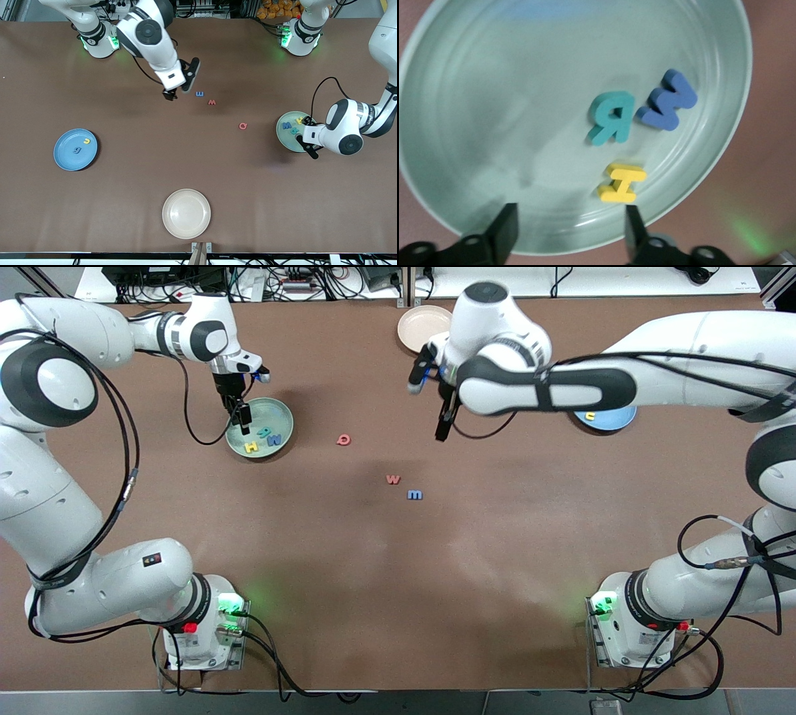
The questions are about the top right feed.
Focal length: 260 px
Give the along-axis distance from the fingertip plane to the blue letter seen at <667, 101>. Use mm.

9 millimetres

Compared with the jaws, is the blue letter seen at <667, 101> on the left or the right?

right

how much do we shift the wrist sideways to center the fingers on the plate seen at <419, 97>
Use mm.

left 65 millimetres

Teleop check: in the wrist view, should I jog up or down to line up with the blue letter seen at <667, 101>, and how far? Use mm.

up 78 millimetres

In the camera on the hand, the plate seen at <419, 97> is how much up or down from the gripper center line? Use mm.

up 79 millimetres

